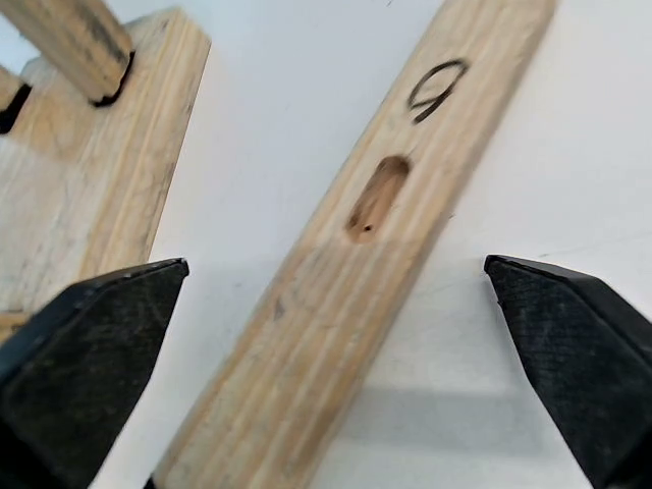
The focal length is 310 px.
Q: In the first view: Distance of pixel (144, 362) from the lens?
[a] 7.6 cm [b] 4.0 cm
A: a
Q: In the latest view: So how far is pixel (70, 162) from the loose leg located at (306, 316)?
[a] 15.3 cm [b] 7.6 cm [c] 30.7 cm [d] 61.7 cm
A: a
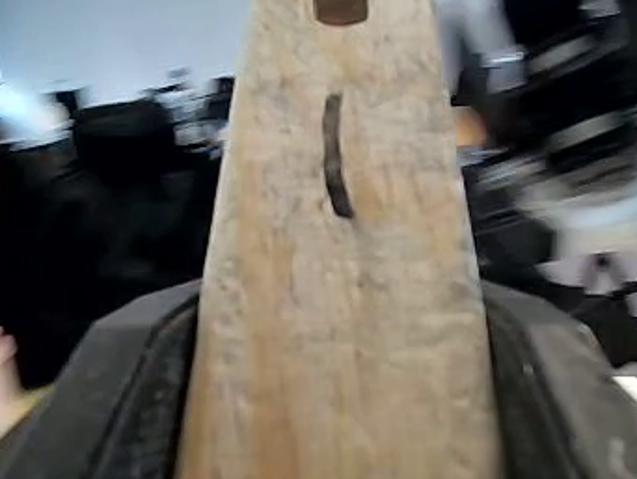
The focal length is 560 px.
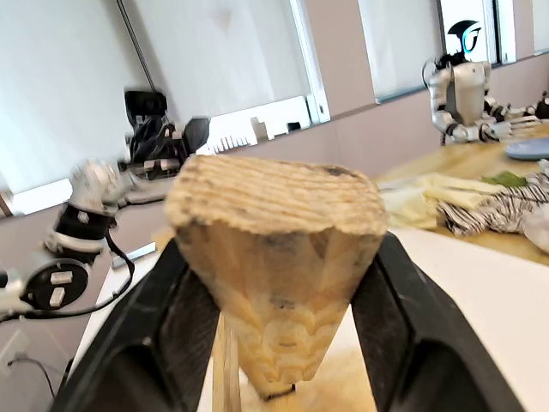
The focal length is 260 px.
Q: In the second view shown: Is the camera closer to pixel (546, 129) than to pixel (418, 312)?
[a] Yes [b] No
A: b
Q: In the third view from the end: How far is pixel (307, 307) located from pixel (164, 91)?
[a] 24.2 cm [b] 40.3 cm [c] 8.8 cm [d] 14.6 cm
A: d
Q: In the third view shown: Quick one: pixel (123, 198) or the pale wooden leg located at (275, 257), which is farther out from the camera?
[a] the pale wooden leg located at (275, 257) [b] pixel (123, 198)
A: b
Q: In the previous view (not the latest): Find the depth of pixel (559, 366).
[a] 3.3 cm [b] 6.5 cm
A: b
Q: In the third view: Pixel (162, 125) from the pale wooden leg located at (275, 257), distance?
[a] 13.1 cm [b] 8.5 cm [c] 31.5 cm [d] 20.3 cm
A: c
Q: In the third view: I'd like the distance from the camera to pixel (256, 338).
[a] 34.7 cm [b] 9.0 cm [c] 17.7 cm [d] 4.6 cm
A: b
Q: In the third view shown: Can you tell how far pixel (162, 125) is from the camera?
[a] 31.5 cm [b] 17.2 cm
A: a
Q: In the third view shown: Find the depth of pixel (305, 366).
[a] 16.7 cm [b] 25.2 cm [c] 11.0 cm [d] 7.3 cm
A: c
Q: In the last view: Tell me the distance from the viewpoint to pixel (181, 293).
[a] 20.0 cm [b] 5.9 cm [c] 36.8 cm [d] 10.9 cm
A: b
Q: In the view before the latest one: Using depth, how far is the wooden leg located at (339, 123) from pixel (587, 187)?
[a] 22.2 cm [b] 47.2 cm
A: a
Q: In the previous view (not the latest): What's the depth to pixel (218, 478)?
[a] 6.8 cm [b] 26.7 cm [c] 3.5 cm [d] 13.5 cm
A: a
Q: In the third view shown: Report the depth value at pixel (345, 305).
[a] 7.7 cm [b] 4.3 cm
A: a
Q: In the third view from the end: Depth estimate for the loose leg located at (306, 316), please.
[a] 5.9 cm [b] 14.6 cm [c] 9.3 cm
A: c
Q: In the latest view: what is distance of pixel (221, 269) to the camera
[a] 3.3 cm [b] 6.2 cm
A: b
